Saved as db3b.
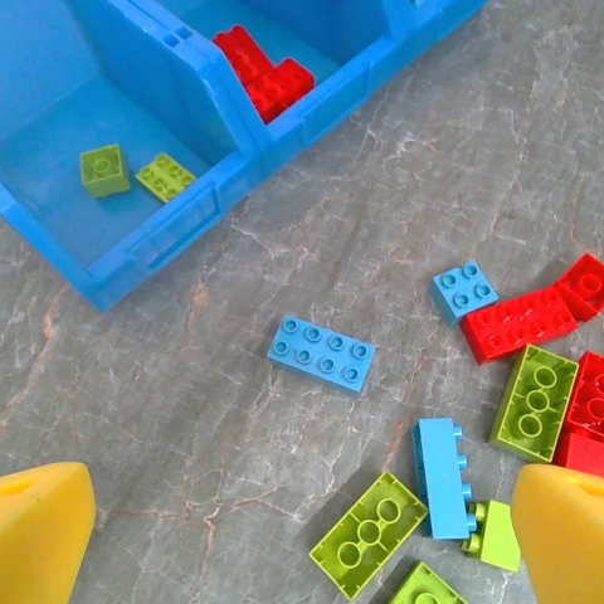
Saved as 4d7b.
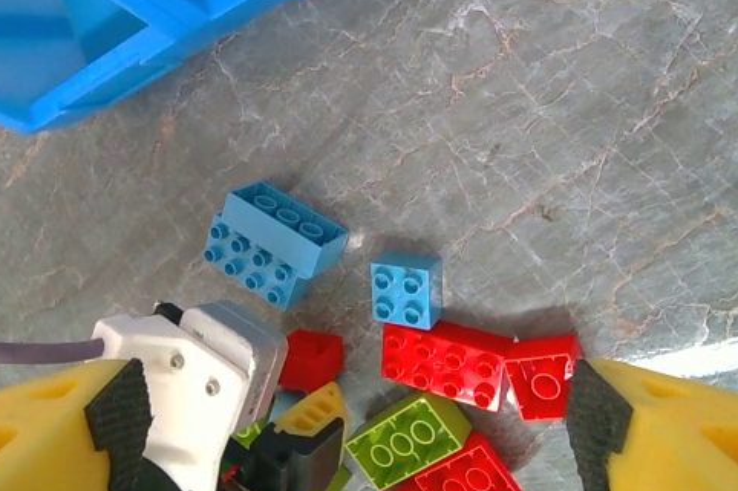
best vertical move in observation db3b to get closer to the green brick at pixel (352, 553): down
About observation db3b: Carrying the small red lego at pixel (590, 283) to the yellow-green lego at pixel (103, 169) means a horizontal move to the left in the frame.
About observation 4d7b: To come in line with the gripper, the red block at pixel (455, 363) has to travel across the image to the left.
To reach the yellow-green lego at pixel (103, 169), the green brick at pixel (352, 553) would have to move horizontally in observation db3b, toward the left.
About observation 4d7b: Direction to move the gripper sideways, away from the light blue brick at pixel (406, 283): left.
